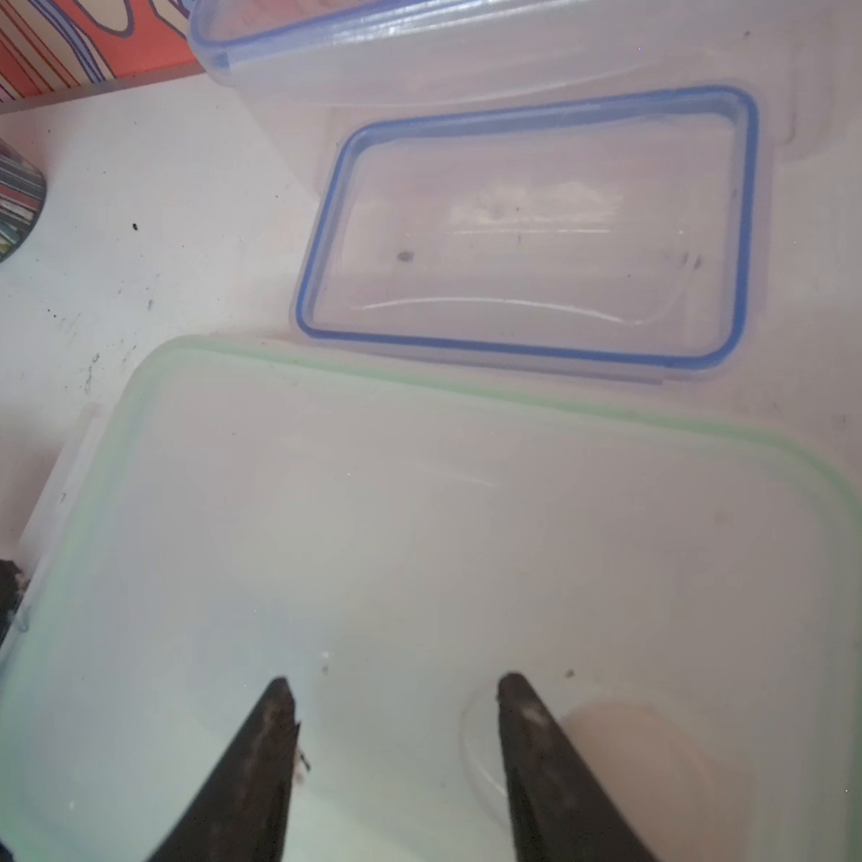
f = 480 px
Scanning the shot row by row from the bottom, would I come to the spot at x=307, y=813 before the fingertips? Yes.
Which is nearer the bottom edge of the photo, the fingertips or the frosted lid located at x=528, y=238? The fingertips are nearer the bottom of the photo than the frosted lid located at x=528, y=238.
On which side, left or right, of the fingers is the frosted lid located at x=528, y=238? Right, that's it.
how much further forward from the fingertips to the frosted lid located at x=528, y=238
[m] 0.154 m more.
